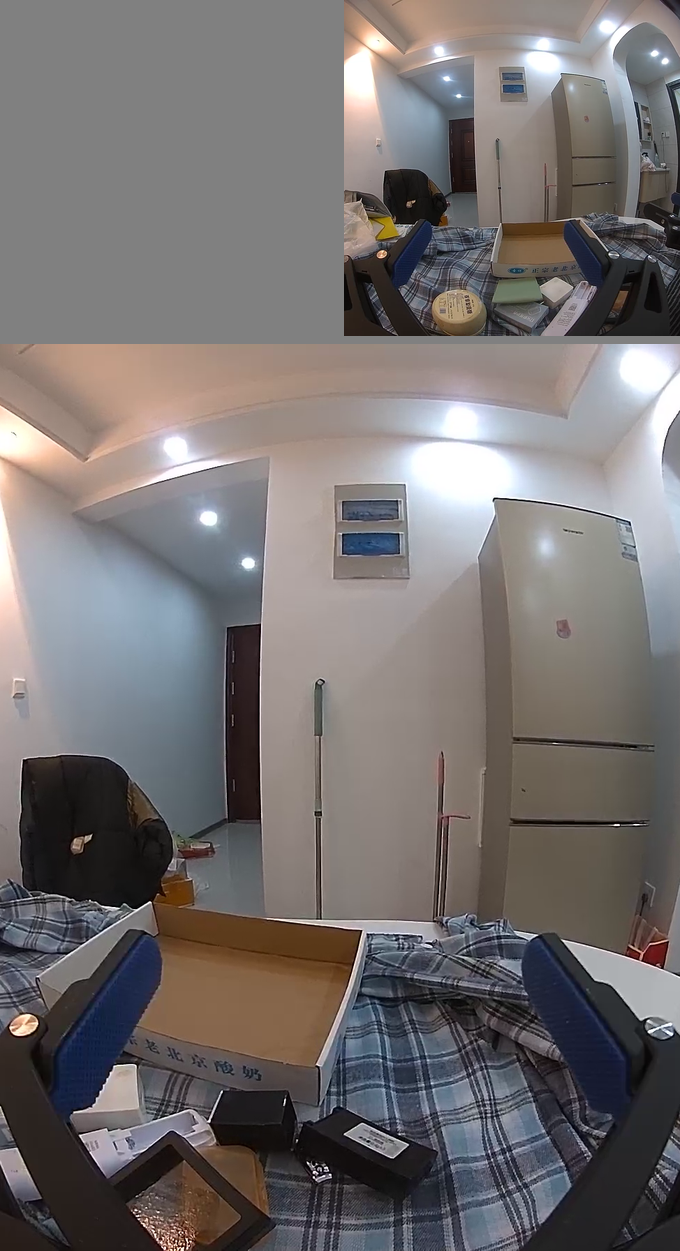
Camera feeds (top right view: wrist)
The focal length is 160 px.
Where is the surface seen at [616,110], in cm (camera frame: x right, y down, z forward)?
(129.1, -71.3, 154.1)

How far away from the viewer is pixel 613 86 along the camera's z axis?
58.69 inches

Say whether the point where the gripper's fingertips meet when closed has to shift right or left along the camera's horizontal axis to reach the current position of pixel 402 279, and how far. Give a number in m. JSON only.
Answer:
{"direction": "left", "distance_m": 0.042}

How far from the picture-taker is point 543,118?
1816mm

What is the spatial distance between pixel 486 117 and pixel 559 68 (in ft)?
4.019

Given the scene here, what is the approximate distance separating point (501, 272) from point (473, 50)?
7.809 feet

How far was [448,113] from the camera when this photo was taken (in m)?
4.325

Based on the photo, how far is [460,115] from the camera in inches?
171.07

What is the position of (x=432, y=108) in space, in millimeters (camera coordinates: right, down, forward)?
(-1844, -1434, 3204)

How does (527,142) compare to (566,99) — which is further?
(527,142)

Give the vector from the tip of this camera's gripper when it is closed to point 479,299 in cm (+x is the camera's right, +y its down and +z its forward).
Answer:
(-2.7, 13.3, 2.5)

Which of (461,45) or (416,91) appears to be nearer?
(461,45)

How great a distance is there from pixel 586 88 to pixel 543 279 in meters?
1.611

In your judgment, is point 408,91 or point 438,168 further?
point 438,168

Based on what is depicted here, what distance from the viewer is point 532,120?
181.2 cm

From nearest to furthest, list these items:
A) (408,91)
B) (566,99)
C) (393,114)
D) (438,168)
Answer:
(566,99) → (393,114) → (408,91) → (438,168)

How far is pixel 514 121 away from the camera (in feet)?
5.928

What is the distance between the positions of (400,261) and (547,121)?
1.924 meters

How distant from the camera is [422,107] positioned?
2.754m

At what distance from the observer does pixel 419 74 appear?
2.028 meters

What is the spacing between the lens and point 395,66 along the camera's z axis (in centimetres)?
153.1

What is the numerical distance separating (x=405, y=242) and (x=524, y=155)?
1777 mm

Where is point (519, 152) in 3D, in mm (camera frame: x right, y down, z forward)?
(85, -179, 1818)

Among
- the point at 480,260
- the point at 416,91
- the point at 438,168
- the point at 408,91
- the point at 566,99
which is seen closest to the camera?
the point at 480,260

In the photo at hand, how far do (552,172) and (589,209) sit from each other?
2.102ft

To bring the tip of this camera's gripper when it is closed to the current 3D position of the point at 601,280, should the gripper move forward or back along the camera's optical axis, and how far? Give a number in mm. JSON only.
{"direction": "back", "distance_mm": 75}

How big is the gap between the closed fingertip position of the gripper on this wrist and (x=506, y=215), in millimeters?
1774
